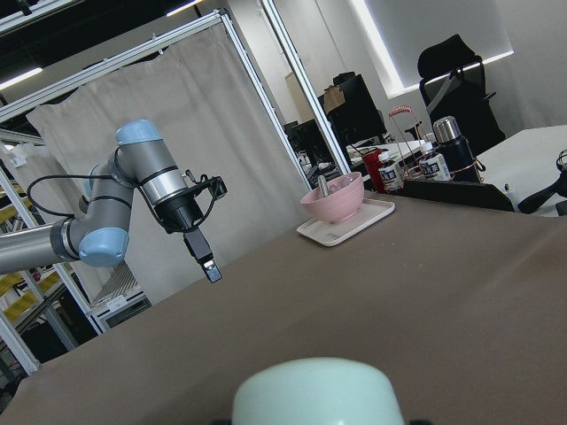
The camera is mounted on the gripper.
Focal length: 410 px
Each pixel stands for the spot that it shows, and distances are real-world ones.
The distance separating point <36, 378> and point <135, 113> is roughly 1.14m.
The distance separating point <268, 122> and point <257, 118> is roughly 0.06m.
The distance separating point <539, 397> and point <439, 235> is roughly 0.44m.
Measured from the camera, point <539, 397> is 0.39m away.
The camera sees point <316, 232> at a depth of 1.21m.
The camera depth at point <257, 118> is 1.94m.
